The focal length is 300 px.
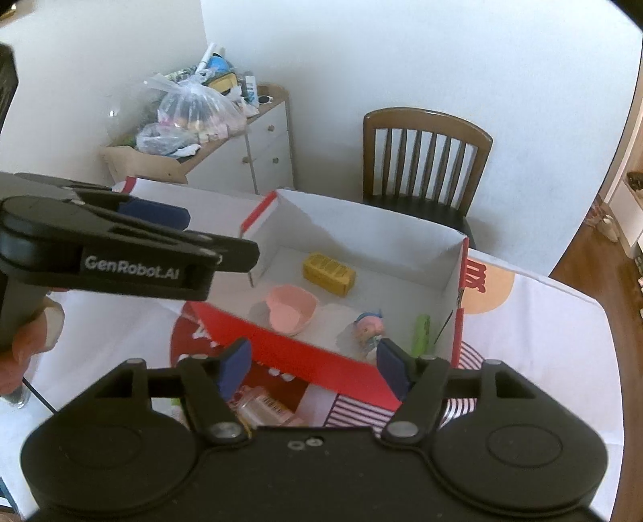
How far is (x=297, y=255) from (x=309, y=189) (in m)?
0.91

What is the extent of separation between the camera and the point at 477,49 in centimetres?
62.0

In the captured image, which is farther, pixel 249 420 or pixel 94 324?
pixel 94 324

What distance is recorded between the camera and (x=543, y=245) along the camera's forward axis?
3.353 ft

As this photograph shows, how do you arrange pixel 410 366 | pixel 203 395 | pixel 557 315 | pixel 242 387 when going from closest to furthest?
pixel 203 395 < pixel 410 366 < pixel 242 387 < pixel 557 315

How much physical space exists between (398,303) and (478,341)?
12.9 centimetres

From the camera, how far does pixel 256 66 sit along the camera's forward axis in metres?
0.93

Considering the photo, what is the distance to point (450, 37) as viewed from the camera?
629 mm

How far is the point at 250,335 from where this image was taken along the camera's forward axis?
286 millimetres

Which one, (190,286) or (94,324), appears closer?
(190,286)

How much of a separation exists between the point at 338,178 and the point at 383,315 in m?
0.93

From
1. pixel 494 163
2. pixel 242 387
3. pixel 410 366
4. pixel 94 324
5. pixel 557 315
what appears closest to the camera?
pixel 410 366

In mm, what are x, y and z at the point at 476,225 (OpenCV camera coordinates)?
(672, -208, 1112)

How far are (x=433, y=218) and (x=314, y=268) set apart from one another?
2.556 ft

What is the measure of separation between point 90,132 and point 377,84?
929 millimetres

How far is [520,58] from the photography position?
0.57 metres

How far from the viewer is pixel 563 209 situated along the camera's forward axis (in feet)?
2.83

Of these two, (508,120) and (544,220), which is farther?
(544,220)

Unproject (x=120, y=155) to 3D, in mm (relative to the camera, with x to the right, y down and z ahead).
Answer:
(-539, -329, 646)

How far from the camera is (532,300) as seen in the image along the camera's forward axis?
391 mm

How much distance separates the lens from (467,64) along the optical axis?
67.1 centimetres

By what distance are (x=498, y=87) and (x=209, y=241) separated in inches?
40.21

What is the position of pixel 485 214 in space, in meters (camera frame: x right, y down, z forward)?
(0.686, -0.245, 1.056)
